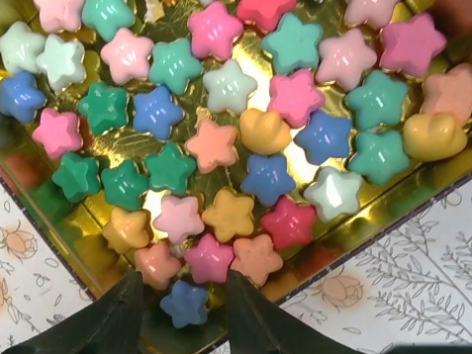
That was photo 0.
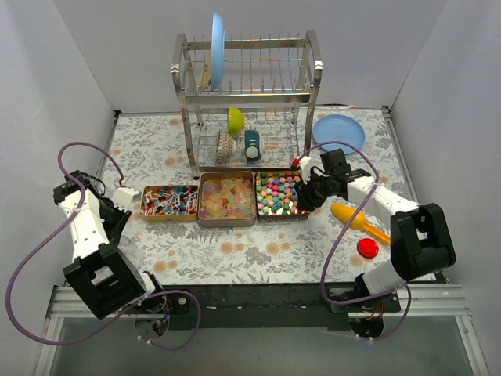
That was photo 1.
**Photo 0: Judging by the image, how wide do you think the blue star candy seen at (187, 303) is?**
About 0.022 meters, judging by the image.

